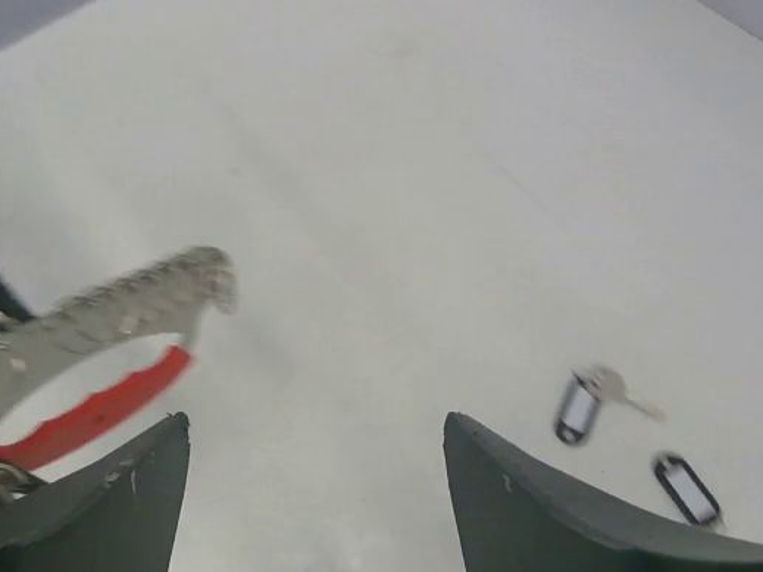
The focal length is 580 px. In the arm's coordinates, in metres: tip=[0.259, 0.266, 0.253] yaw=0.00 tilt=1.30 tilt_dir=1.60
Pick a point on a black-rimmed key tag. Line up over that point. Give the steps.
Black-rimmed key tag: pixel (693, 499)
Spot straight below the gripper: (355, 537)
Offset right in the image ≈ 0.210 m
Offset up in the image ≈ 0.019 m
Image right, in the arm's axes = (cos(yaw), sin(yaw)) = (cos(0.00), sin(0.00)) = (1.000, 0.000)
Image up, in the arm's axes = (-sin(yaw), cos(yaw)) = (0.000, 1.000)
Move = offset right × image right + offset up × image up = 0.210 × (1.000, 0.000) + 0.019 × (0.000, 1.000) = (0.210, 0.019) m
Target = tip + move = (0.259, 0.266) + (0.210, 0.019) = (0.469, 0.285) m
Distance to move = √(0.210² + 0.019²) = 0.211 m
Lined up already (within 0.02 m)? 0.211 ≥ 0.02, so no
